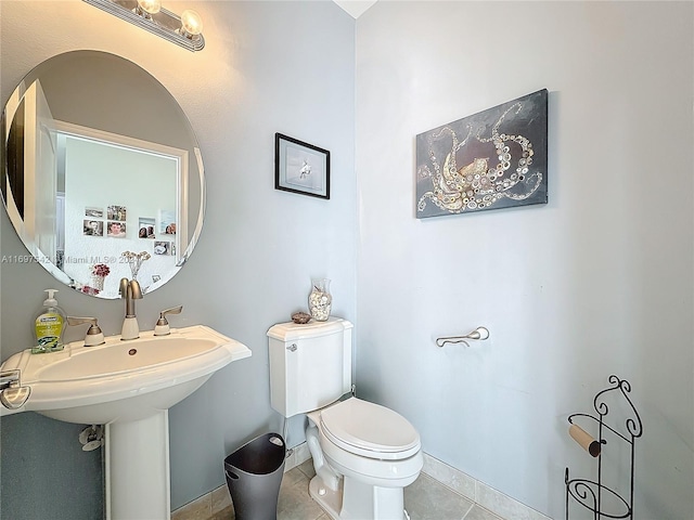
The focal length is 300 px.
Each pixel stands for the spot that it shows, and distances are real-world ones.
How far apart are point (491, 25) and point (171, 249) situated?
170 cm

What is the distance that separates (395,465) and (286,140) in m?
1.54

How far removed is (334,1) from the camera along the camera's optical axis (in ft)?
5.93

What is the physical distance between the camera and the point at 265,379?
1.52 metres

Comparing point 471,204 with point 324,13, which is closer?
point 471,204

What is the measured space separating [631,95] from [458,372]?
1.26 metres

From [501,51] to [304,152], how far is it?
1028 millimetres

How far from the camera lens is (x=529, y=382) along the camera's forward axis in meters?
1.25

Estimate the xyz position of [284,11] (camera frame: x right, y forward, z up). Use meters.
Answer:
(-0.33, 1.59, 1.31)

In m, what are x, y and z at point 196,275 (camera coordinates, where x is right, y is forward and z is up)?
(-0.65, 1.30, -0.07)

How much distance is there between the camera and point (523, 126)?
122cm

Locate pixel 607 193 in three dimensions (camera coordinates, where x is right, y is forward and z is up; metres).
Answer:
(0.92, 1.06, 0.23)

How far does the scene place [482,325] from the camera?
1.39 m

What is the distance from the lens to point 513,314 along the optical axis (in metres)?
1.29

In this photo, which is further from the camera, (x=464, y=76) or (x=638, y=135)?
(x=464, y=76)

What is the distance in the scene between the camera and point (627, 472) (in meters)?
1.04

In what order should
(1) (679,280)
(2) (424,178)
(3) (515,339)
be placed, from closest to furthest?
(1) (679,280)
(3) (515,339)
(2) (424,178)

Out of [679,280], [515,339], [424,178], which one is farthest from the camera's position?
[424,178]

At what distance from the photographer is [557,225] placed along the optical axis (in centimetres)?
117

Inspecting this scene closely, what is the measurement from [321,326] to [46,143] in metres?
1.25

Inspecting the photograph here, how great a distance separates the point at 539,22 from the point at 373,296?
1.48 m

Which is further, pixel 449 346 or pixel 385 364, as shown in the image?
pixel 385 364

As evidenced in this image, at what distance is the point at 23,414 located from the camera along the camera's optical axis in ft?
3.17
